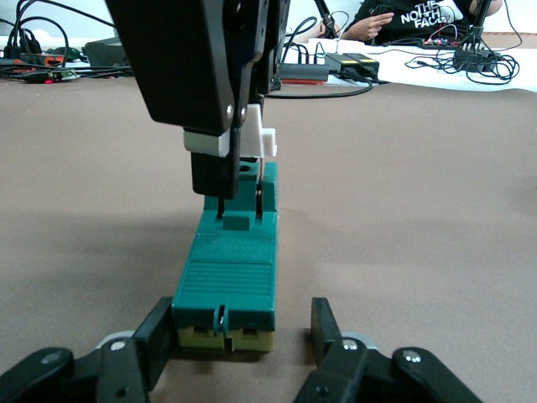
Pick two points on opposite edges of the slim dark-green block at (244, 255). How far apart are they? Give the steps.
Physical size ≈ 4.3 cm
Edge pixels: (188, 254), (276, 257)
Size in the image = √((276 - 188)² + (257 - 254)²) = 88 px
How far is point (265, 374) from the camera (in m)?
0.138
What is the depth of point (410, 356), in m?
0.104
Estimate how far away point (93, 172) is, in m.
0.294
